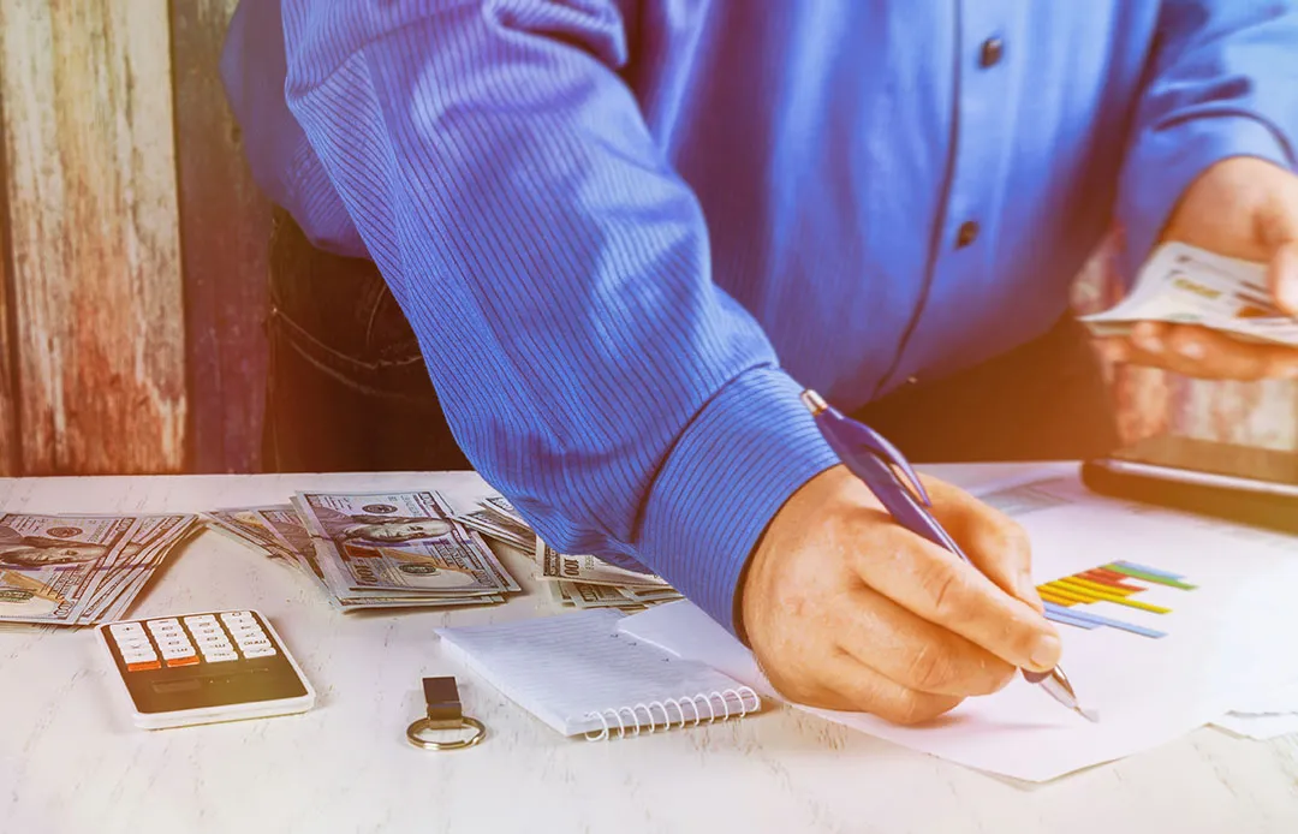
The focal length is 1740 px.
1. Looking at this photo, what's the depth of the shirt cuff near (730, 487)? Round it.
0.63 m
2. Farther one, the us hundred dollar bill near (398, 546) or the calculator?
The us hundred dollar bill
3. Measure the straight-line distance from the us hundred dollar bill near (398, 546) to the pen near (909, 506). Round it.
0.27 m
